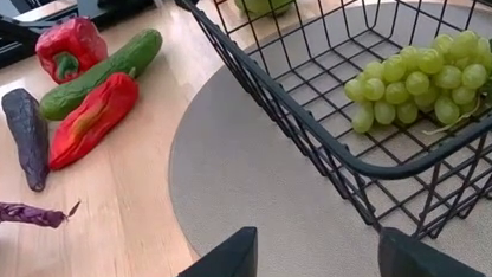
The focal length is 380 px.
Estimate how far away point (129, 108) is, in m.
0.41
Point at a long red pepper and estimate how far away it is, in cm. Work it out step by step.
Position in the image: (105, 105)
Edge pixels: (49, 163), (132, 79)
Size in the image = sqrt((132 - 49)^2 + (163 - 79)^2) = 118 px
Actual size: about 12.1 cm
Distance = focal length * actual size / size in the image = 380 * 12.1 / 118 = 39.0 cm
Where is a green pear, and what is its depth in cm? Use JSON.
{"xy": [256, 7], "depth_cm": 41.8}
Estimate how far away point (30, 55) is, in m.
0.58
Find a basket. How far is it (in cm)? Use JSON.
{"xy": [295, 40], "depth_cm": 43.4}
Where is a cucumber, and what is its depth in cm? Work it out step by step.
Position in the image: (133, 57)
Edge pixels: (44, 116), (161, 39)
Size in the image = sqrt((161 - 44)^2 + (116 - 39)^2) = 140 px
Actual size: about 15.8 cm
Distance = focal length * actual size / size in the image = 380 * 15.8 / 140 = 42.9 cm
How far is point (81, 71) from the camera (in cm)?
45.9
